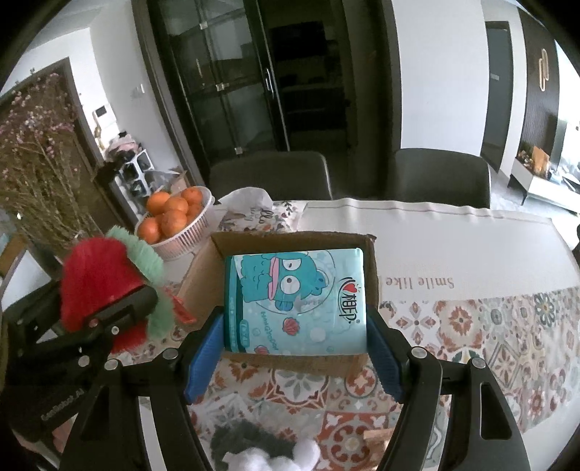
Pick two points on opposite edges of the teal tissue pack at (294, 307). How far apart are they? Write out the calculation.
Physical size ≈ 4.9 cm
Opposite edges: (293, 252), (295, 355)
Apparent size = √((295 - 293)² + (355 - 252)²) = 103 px
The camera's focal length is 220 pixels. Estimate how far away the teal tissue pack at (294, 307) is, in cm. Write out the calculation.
Depth = focal length × physical size / apparent size = 220 × 4.9 / 103 = 10.5 cm
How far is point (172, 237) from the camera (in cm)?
47.4
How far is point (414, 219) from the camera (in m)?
0.48
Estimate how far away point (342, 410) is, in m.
0.25
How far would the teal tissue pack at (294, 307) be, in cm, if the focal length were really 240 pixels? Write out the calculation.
Depth = focal length × physical size / apparent size = 240 × 4.9 / 103 = 11.4 cm
